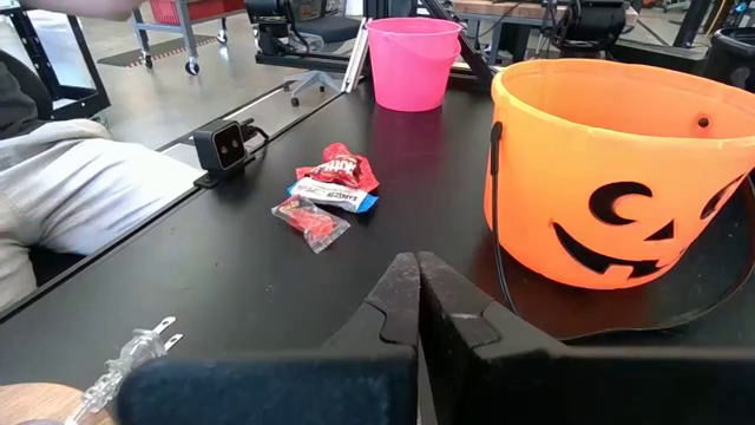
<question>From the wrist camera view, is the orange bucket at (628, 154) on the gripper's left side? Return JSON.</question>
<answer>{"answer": false}</answer>
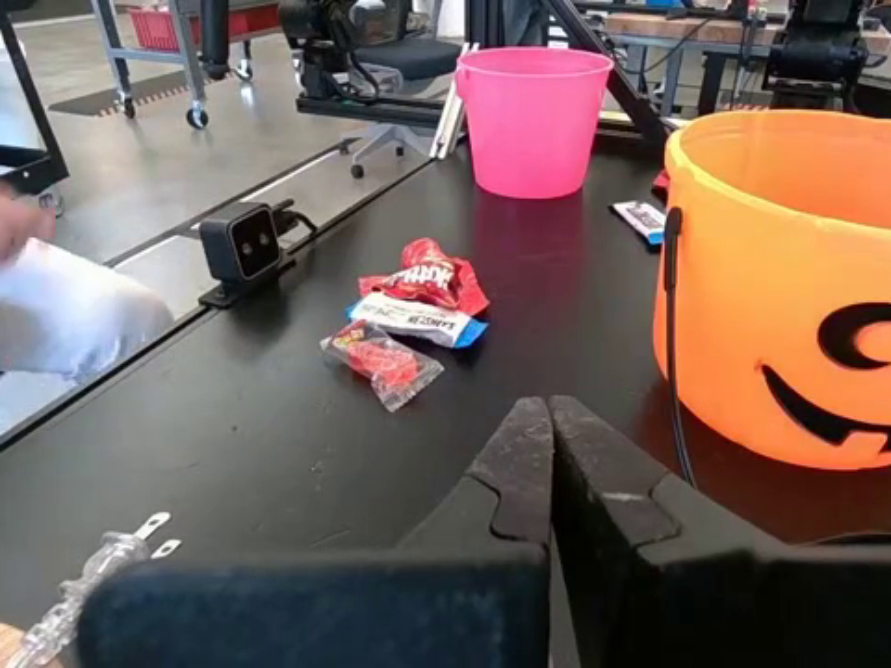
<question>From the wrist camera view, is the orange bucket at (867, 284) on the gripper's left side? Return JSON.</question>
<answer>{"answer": false}</answer>
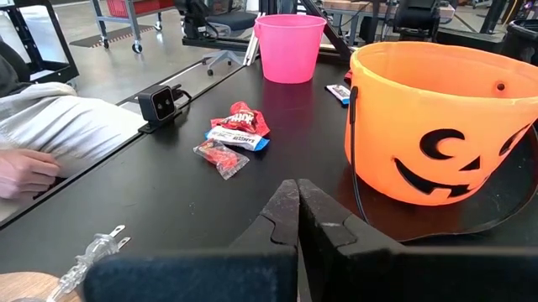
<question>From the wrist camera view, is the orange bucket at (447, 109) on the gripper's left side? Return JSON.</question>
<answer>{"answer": false}</answer>
